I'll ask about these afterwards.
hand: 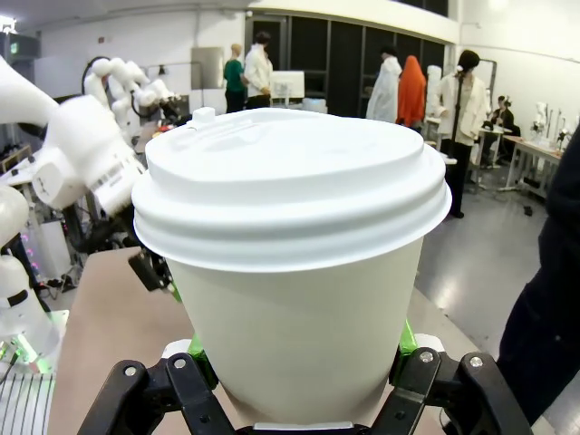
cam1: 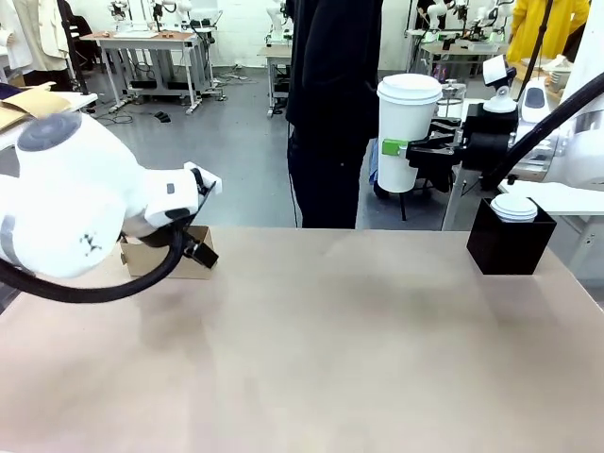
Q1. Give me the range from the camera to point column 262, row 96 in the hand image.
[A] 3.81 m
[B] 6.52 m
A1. [A] 3.81 m

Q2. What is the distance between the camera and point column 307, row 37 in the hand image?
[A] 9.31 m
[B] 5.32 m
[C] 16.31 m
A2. [B] 5.32 m

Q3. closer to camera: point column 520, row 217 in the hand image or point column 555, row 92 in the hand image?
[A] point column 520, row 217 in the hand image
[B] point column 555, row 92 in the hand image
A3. [A] point column 520, row 217 in the hand image

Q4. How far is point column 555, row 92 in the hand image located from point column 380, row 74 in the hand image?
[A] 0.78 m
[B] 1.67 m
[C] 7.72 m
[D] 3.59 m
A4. [D] 3.59 m

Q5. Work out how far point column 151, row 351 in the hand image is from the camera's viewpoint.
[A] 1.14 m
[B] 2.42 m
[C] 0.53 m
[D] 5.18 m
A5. [C] 0.53 m

